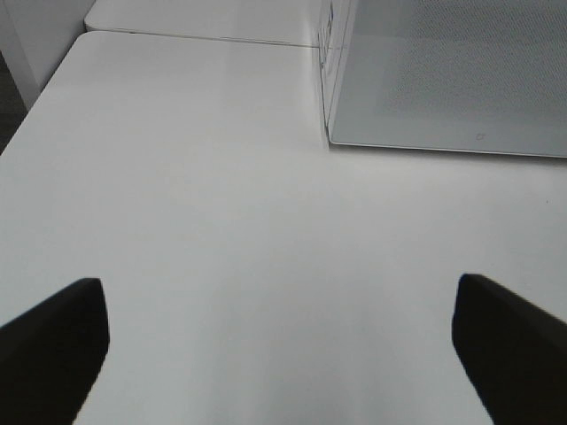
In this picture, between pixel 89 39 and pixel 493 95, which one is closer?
pixel 493 95

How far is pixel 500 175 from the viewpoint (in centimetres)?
50.7

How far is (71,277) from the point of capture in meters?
0.376

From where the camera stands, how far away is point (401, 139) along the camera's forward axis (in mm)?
505

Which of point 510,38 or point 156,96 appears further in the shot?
point 156,96

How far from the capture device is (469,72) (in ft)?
1.452

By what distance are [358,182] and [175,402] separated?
28.4cm

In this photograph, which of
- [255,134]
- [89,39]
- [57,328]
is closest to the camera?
[57,328]

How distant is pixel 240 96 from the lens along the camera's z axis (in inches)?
22.96

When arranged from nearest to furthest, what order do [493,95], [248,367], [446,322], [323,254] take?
[248,367] < [446,322] < [323,254] < [493,95]

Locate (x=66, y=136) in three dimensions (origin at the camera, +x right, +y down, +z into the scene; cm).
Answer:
(-24.6, -6.5, 50.5)

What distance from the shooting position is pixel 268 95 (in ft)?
1.938

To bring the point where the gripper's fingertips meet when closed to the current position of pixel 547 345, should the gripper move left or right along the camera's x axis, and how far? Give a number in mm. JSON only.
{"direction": "right", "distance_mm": 51}

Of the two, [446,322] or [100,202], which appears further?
[100,202]

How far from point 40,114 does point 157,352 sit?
350mm

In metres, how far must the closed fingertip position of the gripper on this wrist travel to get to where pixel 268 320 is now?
0.251

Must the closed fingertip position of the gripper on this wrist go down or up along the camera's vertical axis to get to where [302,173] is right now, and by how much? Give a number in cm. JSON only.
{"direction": "up", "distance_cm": 5.3}

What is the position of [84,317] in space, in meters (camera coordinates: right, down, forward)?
(-0.048, 0.030, 0.106)

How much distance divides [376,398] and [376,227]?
6.54 inches

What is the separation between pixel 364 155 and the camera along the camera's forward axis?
0.515m

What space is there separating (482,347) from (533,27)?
40.3 centimetres

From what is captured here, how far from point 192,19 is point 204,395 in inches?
23.79

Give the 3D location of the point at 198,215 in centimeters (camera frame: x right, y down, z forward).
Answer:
(-8.3, 2.2, 43.5)

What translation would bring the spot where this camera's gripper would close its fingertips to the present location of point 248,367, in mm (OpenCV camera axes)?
(-25, 100, 212)

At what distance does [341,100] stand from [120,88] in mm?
300

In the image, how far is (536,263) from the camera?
0.423m

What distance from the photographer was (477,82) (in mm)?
451
